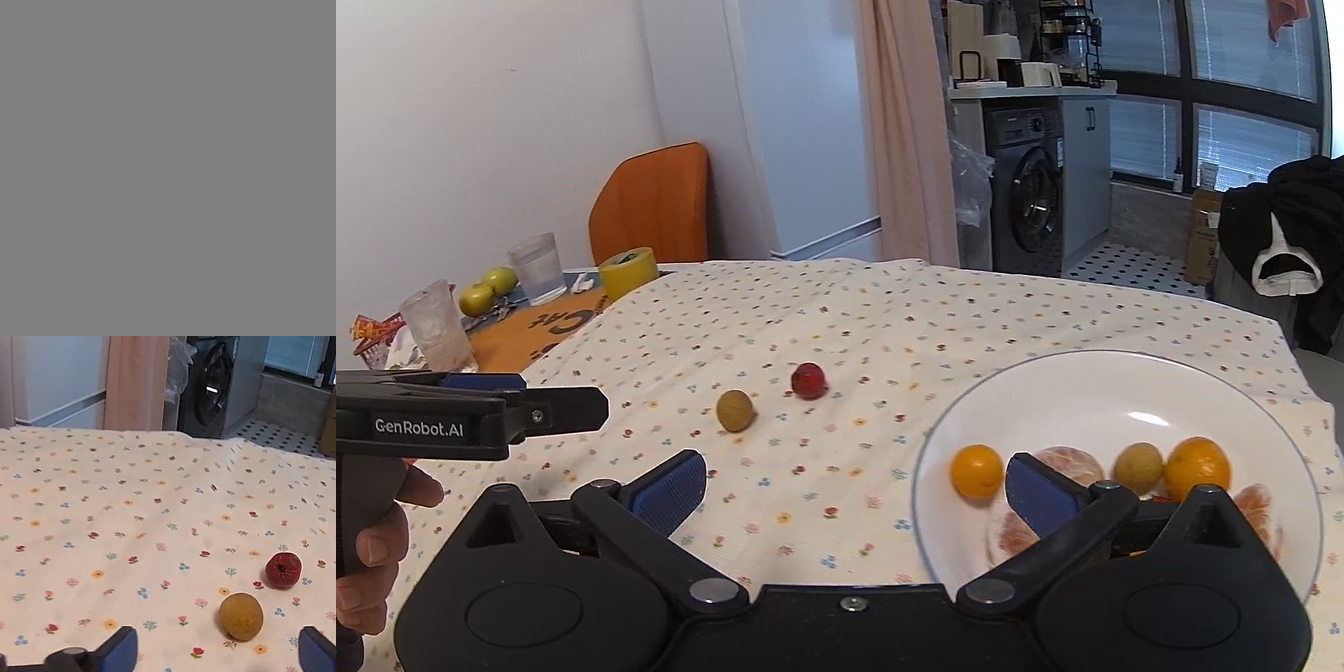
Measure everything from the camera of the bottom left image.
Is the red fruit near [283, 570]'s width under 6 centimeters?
Yes
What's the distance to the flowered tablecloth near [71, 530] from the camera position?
27.0 centimeters
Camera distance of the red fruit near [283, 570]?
25.4 centimeters
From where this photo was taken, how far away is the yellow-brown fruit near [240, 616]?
21.0 centimeters
